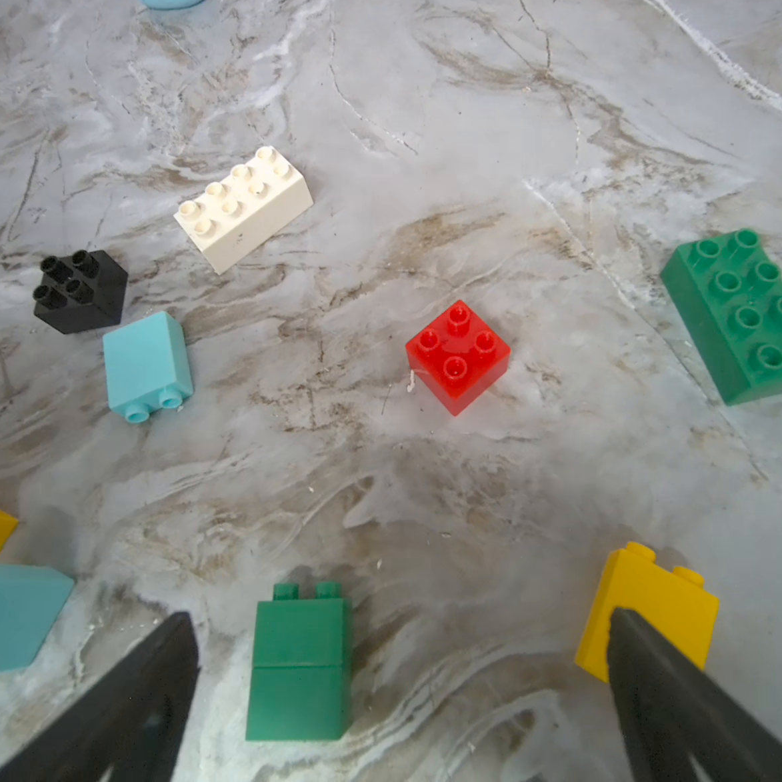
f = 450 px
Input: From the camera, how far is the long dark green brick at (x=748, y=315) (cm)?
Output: 17.4 cm
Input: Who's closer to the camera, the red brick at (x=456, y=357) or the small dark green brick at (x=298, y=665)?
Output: the small dark green brick
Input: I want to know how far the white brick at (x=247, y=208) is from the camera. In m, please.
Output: 0.230 m
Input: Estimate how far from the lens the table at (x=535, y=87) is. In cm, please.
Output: 26.6 cm
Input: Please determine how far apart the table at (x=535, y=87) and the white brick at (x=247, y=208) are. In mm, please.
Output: 181 mm
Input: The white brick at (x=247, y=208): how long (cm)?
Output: 6.3 cm
